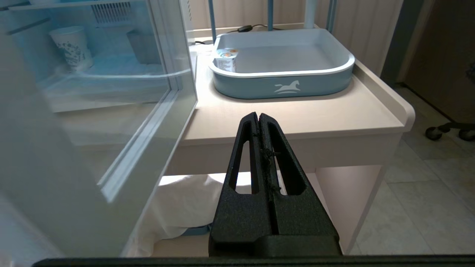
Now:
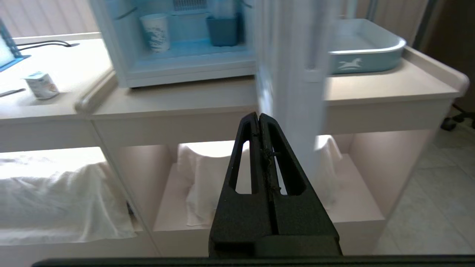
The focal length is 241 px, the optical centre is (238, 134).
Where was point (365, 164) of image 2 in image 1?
[328, 187]
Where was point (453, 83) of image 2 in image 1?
[400, 116]
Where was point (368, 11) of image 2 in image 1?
[328, 20]
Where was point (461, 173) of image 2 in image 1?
[444, 188]
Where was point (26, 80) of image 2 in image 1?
out of view
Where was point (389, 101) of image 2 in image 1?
[324, 137]
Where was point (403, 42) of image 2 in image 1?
[352, 60]
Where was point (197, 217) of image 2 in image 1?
[139, 250]
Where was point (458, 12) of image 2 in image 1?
[445, 15]
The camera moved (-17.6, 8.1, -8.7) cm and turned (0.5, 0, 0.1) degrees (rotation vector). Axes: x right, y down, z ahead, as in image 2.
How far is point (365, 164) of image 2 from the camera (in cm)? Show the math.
In image 1: (328, 187)
Lens distortion: small
Without the rotation = (328, 187) rotated by (-0.5, 0, -0.1) degrees = (328, 189)
Parallax in x = 328 - 365 = -37 px
Pixels from centre = 328 - 238 = 90 px
Depth = (focal length * move right - pixels from centre * move ahead) / parallax = (241 * (-17.6) - 90 * (-8.7)) / (-37) = (-4241.6 - (-783)) / (-37) = -3458.6 / (-37) = 93.5 cm
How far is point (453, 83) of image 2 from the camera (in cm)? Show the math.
In image 1: (400, 116)
Lens distortion: small
Without the rotation = (400, 116) rotated by (-0.5, 0, -0.1) degrees = (400, 118)
Parallax in x = 400 - 453 = -53 px
Pixels from centre = 400 - 238 = 162 px
Depth = (focal length * move right - pixels from centre * move ahead) / parallax = (241 * (-17.6) - 162 * (-8.7)) / (-53) = (-4241.6 - (-1409.4)) / (-53) = -2832.2 / (-53) = 53.4 cm
